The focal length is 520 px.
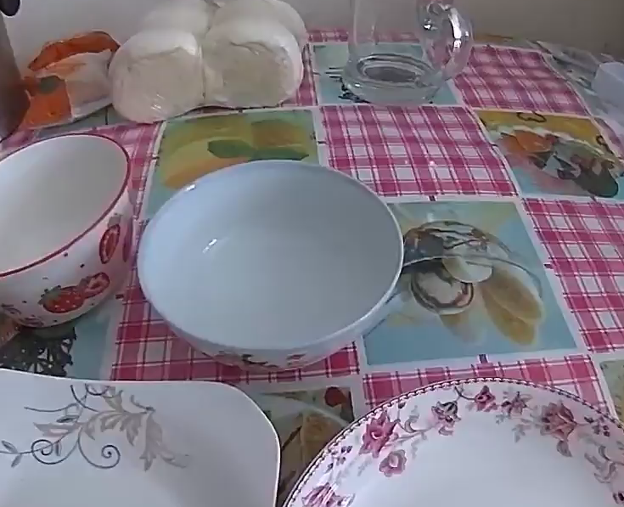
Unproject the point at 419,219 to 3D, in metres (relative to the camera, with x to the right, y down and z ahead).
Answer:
(0.065, -0.022, 0.313)

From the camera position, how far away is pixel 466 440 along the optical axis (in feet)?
0.667

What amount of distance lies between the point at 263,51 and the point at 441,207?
6.88 inches

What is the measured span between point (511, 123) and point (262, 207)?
243 mm

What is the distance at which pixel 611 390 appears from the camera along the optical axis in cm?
23.0

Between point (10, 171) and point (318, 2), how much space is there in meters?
0.404

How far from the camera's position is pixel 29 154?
11.09 inches

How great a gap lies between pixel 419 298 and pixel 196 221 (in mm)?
121

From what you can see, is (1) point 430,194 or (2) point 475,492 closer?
(2) point 475,492

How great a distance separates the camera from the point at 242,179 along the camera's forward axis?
0.869 ft

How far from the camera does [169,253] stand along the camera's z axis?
0.232 meters

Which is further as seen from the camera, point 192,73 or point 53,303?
point 192,73

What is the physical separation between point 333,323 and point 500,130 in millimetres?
257

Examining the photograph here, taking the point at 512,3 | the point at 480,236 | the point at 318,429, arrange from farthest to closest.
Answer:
1. the point at 512,3
2. the point at 480,236
3. the point at 318,429

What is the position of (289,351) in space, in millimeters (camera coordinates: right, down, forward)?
(-8, 36, 188)

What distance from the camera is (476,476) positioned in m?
0.197

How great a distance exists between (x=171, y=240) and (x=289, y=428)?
10.2 centimetres

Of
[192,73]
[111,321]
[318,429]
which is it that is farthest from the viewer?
[192,73]

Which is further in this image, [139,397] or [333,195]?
[333,195]

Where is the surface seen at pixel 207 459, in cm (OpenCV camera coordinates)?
(-4.2, 8.0, 19.1)

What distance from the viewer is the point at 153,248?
0.227 meters

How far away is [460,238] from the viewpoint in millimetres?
303

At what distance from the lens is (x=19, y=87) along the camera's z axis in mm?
428
